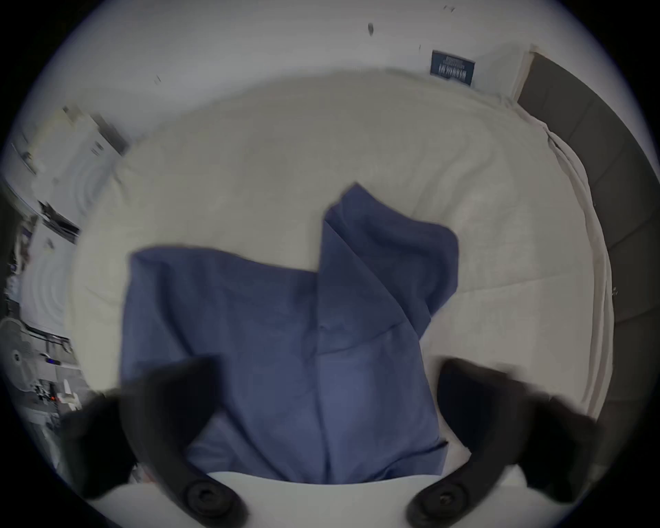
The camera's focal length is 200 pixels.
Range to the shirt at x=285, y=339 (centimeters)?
~19 cm

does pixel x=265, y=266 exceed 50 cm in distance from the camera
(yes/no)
No

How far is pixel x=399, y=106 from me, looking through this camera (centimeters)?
~29 cm

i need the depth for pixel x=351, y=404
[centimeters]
~17 cm

